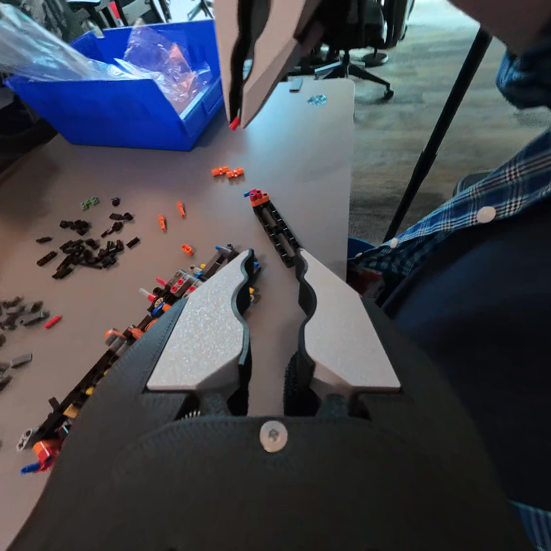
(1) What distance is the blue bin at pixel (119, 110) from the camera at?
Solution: ~34.1 centimetres.
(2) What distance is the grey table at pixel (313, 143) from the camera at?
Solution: ~35.2 centimetres.
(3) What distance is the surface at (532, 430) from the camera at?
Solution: ~9.5 centimetres.
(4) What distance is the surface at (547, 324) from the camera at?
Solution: ~10.4 centimetres.
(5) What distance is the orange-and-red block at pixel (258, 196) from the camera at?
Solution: ~27.8 centimetres.
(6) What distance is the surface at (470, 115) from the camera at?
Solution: ~151.8 centimetres.
